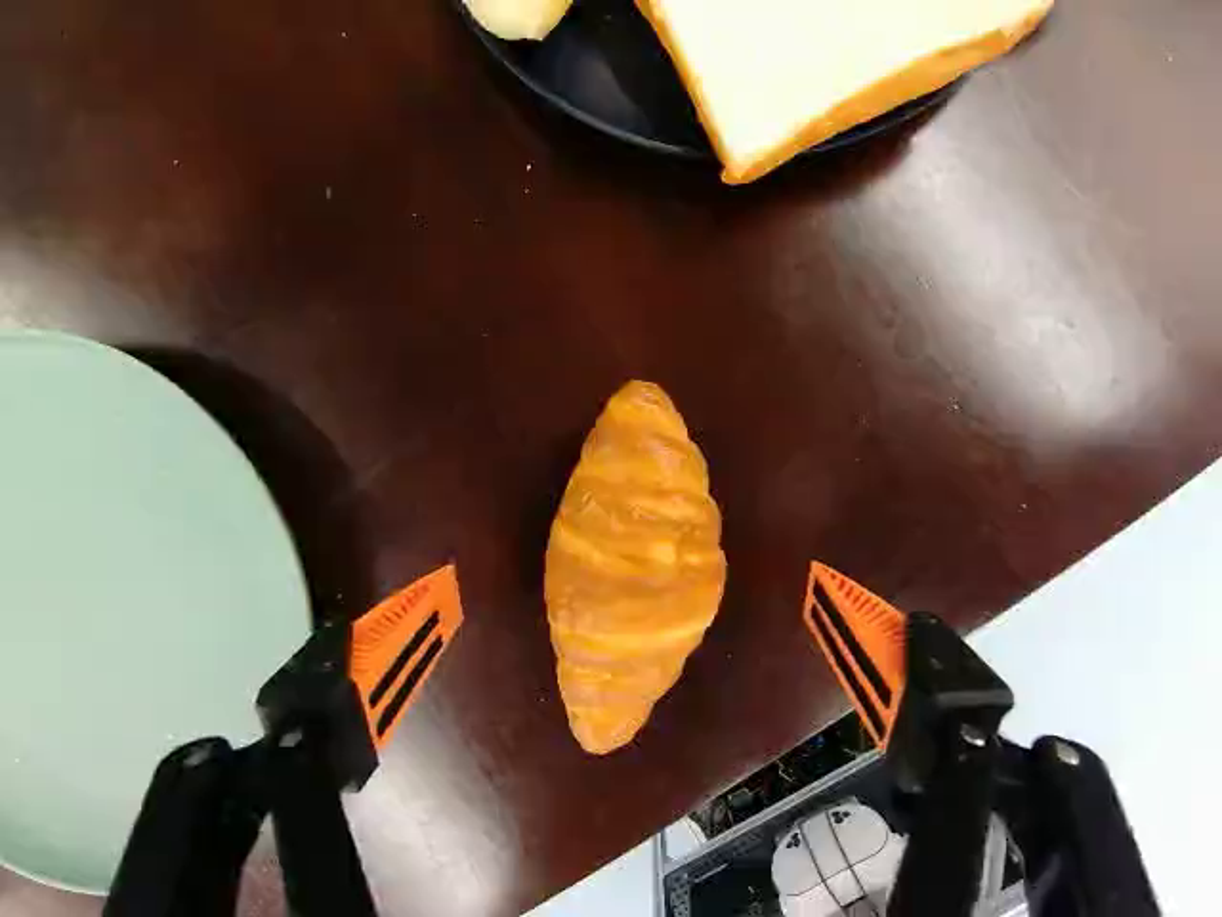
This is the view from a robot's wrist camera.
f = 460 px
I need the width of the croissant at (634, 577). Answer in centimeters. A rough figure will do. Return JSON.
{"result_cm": 6}
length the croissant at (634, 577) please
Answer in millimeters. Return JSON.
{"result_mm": 135}
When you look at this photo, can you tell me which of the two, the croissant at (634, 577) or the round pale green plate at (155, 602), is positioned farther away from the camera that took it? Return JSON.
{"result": "round pale green plate"}
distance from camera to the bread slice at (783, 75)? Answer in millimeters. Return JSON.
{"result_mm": 147}
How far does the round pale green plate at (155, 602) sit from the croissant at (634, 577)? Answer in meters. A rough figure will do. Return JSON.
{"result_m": 0.22}
